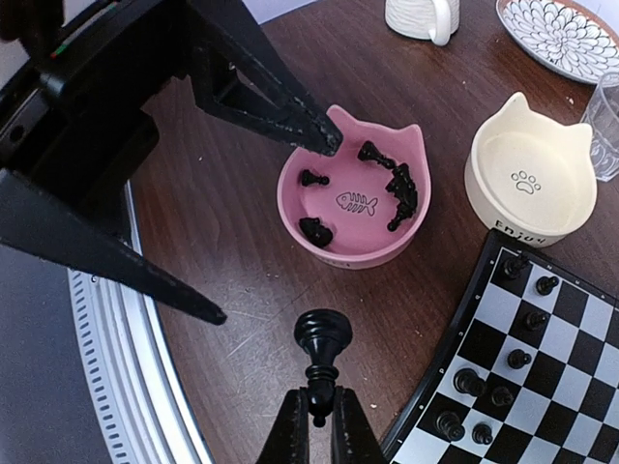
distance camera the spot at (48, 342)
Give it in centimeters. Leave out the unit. 31.4
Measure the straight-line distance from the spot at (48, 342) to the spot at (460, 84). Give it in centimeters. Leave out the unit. 60.4
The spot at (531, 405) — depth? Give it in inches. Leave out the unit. 7.5
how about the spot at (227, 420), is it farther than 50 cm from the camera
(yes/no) No
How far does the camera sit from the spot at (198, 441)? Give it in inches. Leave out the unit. 9.7
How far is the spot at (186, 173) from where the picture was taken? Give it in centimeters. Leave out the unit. 35.6
